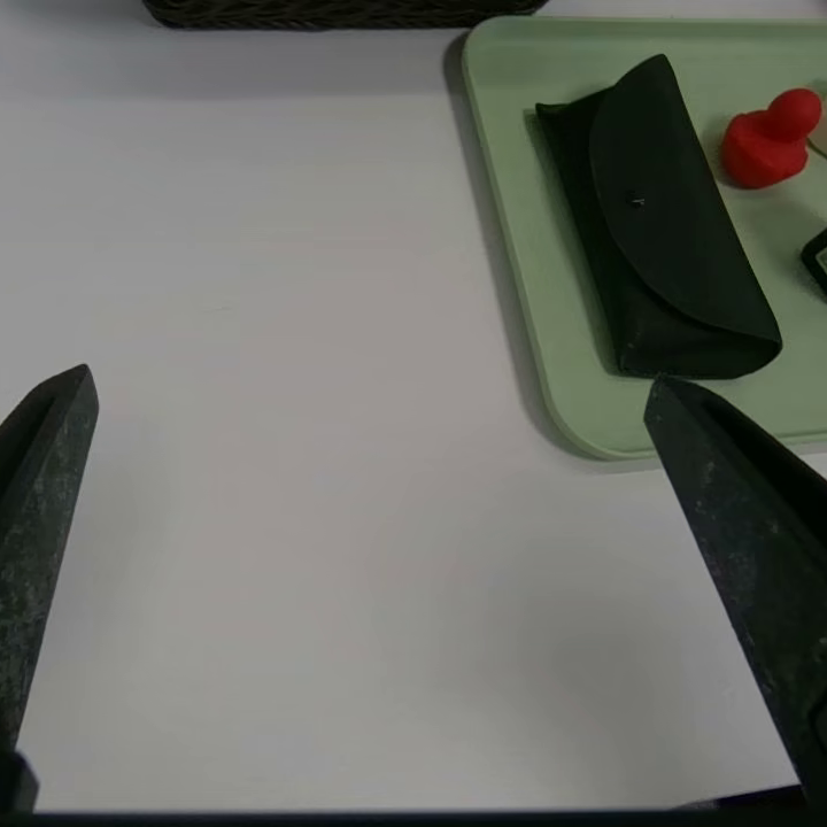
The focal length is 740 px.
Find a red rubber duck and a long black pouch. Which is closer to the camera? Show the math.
Red rubber duck: pixel (765, 141), depth ≈ 39.4 cm
Long black pouch: pixel (688, 314), depth ≈ 33.7 cm
Depths: 33.7 < 39.4
Answer: long black pouch
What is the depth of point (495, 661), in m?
0.30
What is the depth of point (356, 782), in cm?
28.1
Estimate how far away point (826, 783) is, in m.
0.08
